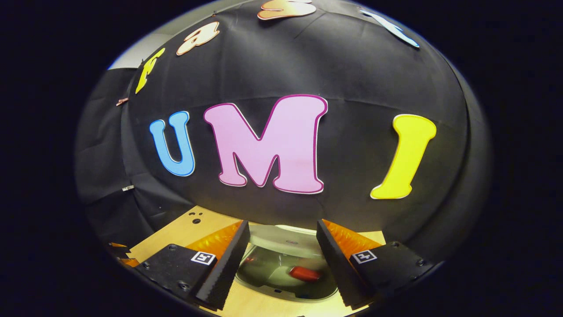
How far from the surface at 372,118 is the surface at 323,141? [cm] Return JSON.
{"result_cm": 13.7}

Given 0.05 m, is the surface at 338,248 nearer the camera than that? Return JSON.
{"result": false}

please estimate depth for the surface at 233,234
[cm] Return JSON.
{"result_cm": 10.7}

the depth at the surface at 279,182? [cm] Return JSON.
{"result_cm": 40.6}

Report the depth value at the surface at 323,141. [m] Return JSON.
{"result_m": 0.320}

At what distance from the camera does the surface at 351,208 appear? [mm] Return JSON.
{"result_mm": 399}

